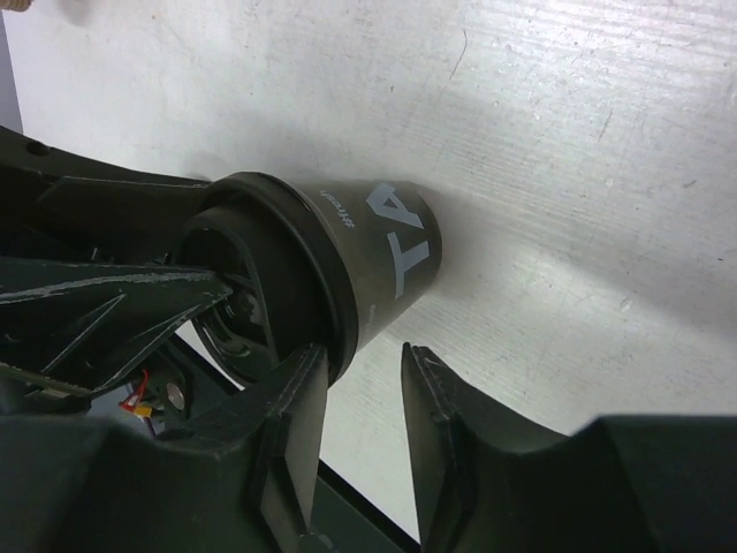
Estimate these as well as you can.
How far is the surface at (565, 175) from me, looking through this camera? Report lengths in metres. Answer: Approximately 0.183 metres.
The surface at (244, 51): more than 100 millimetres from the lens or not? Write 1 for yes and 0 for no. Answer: 1
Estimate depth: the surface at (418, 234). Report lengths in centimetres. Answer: Approximately 20.1 centimetres.
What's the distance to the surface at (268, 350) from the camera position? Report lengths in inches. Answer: Approximately 5.7 inches.
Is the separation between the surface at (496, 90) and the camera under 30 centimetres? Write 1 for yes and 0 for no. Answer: 1
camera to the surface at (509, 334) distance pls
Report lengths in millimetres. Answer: Approximately 219 millimetres.
